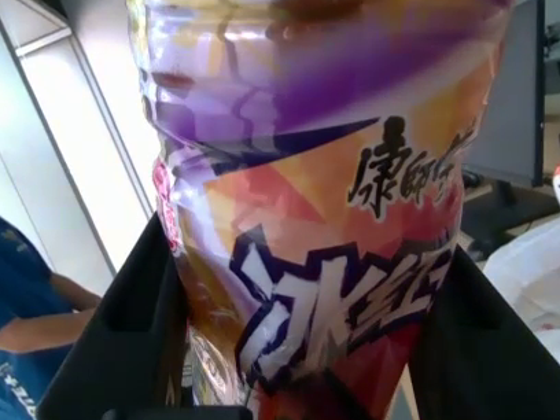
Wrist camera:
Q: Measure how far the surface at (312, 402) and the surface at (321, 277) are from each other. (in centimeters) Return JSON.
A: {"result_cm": 3.2}
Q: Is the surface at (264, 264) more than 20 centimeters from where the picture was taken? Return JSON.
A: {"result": false}
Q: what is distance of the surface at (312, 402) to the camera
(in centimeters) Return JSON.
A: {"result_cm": 8.9}
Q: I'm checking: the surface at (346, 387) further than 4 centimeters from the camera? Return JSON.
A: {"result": true}
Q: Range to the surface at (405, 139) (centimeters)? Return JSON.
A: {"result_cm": 6.6}
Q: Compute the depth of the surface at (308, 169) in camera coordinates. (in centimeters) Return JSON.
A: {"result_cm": 6.5}
